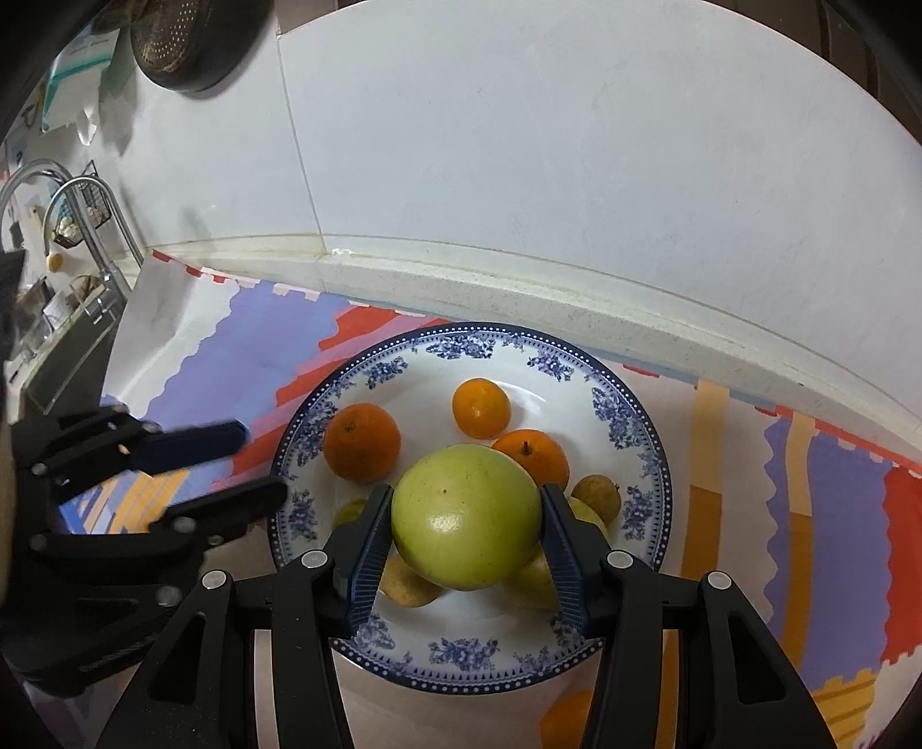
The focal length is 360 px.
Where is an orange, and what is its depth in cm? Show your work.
Pixel: (482, 409)
Endpoints: (454, 417), (508, 399)
Size in pixels = √((508 − 454)² + (417 − 399)²) = 57 px
Real size ≈ 3.1 cm
Depth = focal length × real size / size in pixels = 360 × 3.1 / 57 = 19.6 cm
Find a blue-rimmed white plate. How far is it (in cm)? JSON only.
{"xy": [465, 643], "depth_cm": 12.7}
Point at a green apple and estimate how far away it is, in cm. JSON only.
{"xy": [465, 510], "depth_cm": 9.2}
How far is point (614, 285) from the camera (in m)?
0.202
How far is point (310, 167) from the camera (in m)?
0.213
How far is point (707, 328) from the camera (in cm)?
18.8
